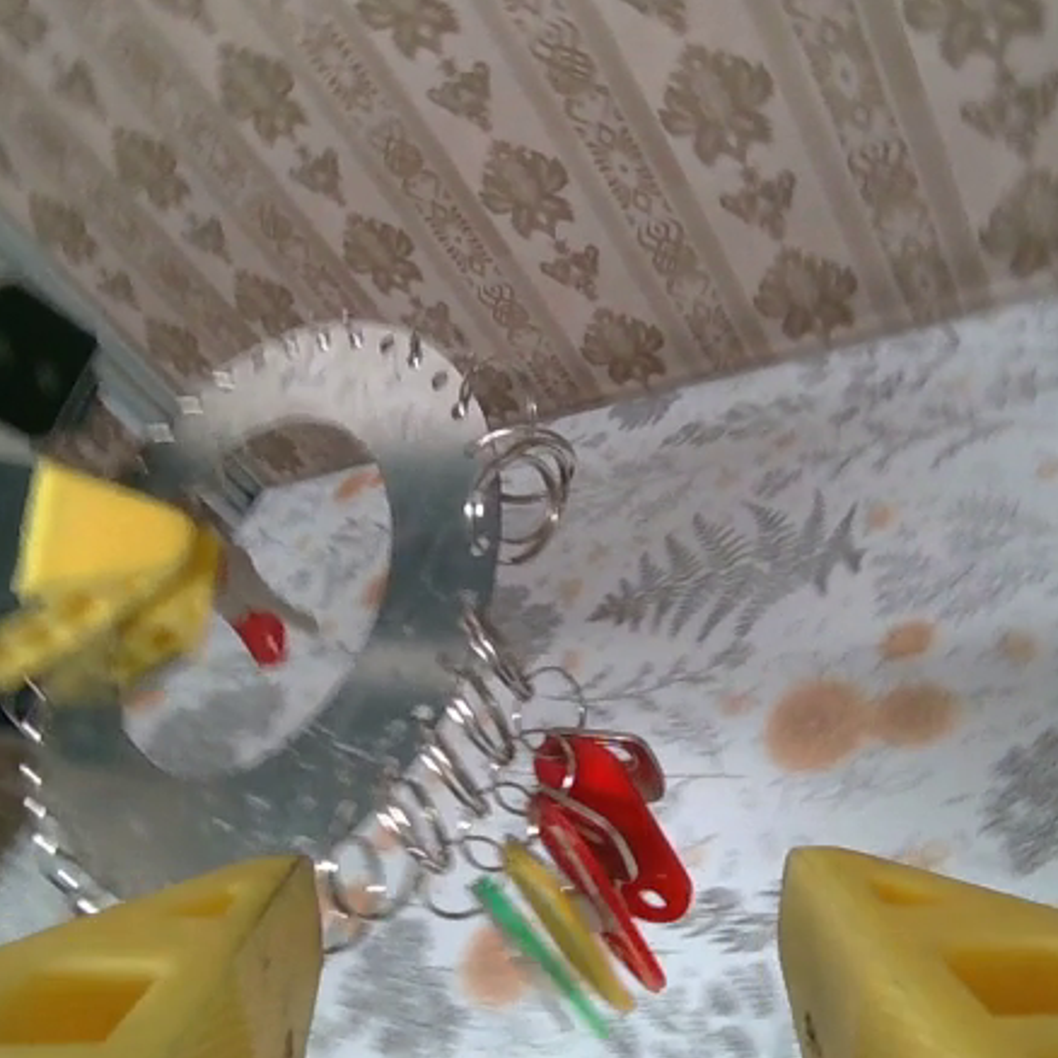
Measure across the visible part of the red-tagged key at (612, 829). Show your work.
True span ≈ 1.4 cm
Edge pixels: (590, 846), (647, 805)
Apparent span = √((647 − 590)² + (846 − 805)²) = 70 px
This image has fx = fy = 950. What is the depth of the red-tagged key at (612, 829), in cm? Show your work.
Depth = focal length × true span / apparent span = 950 × 1.4 / 70 = 19.0 cm
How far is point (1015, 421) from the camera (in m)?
0.468
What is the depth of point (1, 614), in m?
0.218
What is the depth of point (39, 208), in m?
0.804
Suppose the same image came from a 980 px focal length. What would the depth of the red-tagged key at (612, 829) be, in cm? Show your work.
Depth = focal length × true span / apparent span = 980 × 1.4 / 70 = 19.6 cm
